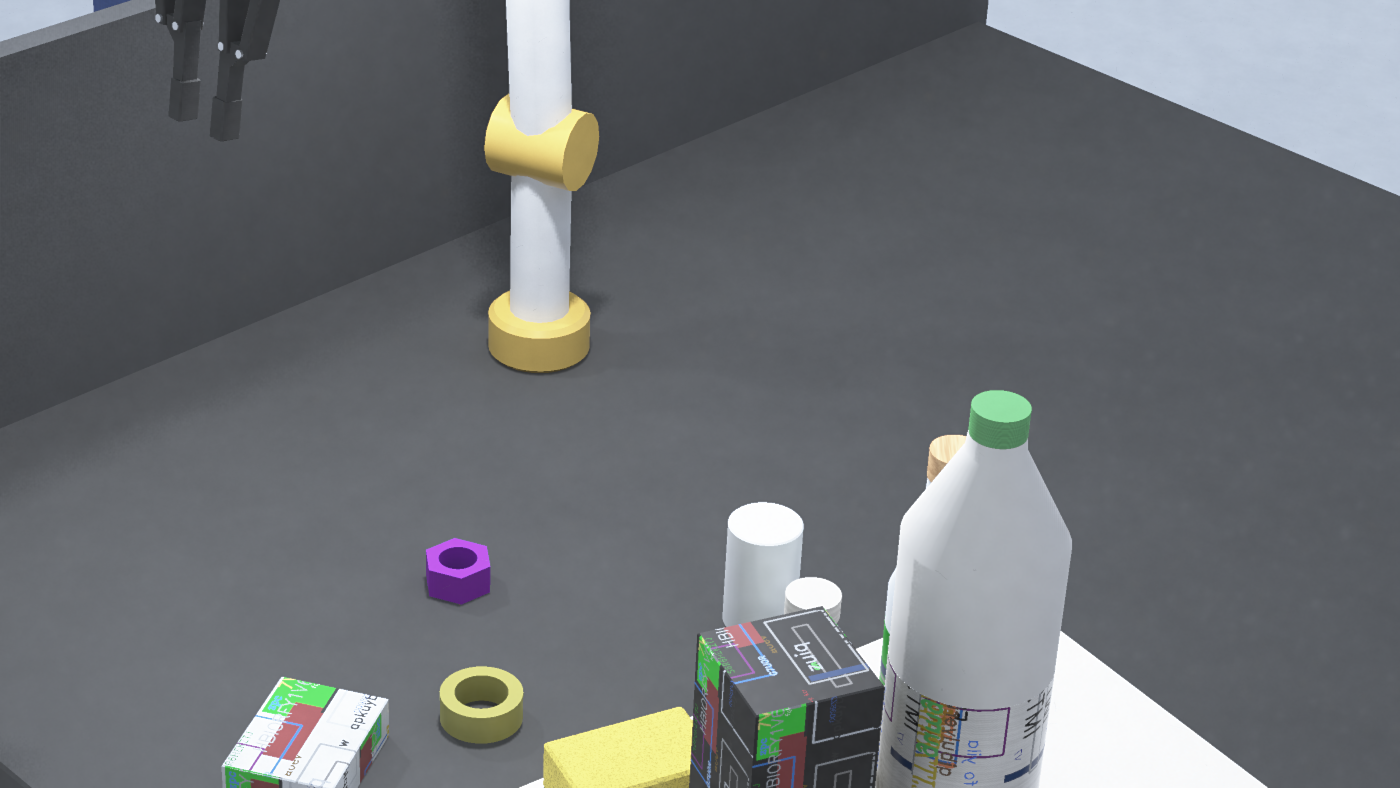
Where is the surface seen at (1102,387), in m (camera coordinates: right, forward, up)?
(0.289, 2.011, 0.005)

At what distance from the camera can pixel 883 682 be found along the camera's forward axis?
61.93 inches

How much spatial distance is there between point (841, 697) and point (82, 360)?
30.20 inches

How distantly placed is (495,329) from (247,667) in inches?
15.27

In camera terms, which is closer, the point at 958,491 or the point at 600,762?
the point at 958,491

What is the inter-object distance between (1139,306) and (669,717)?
2.189 ft

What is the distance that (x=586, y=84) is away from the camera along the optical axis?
219.4 cm

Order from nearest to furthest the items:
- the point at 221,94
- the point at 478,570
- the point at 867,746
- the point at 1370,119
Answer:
the point at 867,746 → the point at 221,94 → the point at 478,570 → the point at 1370,119

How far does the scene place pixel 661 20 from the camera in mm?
2228

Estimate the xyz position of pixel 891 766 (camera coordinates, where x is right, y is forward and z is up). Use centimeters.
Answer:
(10.2, 148.4, -19.8)

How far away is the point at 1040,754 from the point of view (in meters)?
1.482

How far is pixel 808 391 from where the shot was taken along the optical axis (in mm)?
1988

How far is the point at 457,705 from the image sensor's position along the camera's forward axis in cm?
163.6

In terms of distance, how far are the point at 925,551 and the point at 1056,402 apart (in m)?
0.605

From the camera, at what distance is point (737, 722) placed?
4.523 ft

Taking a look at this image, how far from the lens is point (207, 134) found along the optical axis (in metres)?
1.930

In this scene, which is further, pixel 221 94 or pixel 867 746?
pixel 221 94

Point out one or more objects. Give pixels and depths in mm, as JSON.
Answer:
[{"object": "nut", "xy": [458, 571], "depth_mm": 1748}, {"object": "cylinder", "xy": [760, 561], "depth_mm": 1702}]
